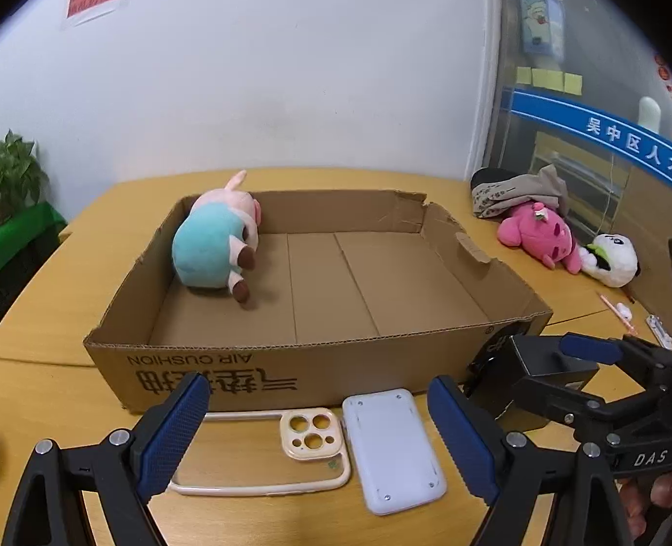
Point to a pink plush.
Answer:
[539,235]

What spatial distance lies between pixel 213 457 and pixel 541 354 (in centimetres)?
28.1

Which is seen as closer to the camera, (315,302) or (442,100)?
(315,302)

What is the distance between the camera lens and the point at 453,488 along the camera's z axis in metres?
0.191

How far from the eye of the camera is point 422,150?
3.327ft

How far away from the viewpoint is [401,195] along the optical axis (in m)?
0.536

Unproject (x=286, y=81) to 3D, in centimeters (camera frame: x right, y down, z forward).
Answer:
(-14.3, -59.8, 78.2)

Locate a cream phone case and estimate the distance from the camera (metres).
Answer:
[301,445], 0.210 metres

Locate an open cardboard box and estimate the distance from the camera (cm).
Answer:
(218, 376), 19.9 cm

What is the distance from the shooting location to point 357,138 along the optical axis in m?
0.944

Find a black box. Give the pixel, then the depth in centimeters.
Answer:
(539,367), 18.2 centimeters

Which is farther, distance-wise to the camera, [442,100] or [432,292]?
[442,100]

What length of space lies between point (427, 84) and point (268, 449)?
3.646ft

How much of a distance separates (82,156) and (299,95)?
2.581 ft

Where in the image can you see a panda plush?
(613,260)

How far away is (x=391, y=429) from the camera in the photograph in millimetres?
217

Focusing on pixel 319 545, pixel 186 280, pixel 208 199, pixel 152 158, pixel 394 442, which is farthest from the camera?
pixel 152 158

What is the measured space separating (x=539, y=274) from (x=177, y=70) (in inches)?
43.66

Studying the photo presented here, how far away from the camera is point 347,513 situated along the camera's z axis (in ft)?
0.566

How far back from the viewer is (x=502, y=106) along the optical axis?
923mm

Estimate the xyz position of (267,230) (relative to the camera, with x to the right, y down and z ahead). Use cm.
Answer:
(-11.8, -7.5, 50.6)

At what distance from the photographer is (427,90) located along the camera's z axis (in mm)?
879
